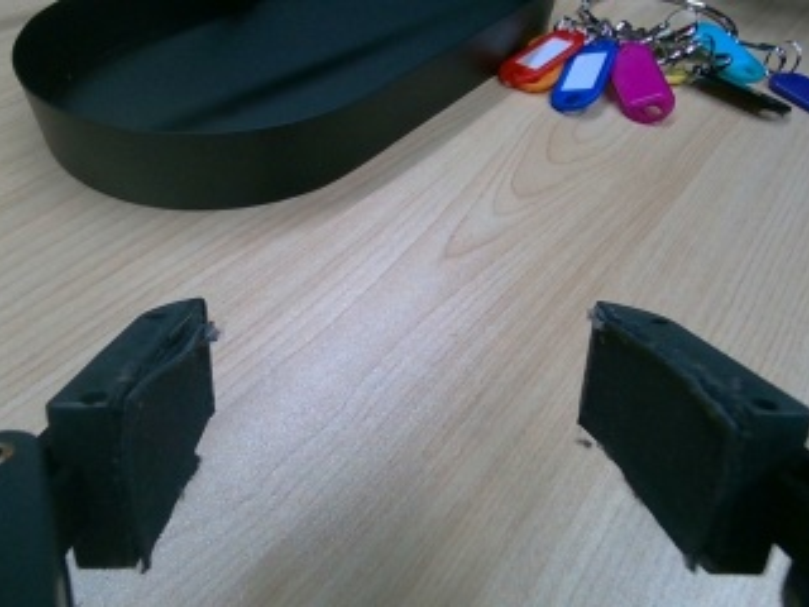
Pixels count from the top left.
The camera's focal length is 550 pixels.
<question>If this photo were cropped to just its right half, would most of the tags @ 618,72 survive the crop?</question>
<answer>yes</answer>
<question>Which way does the tray @ 188,165 travel if it's shoved inward, toward the photo's middle, left or right?</question>
<answer>right</answer>
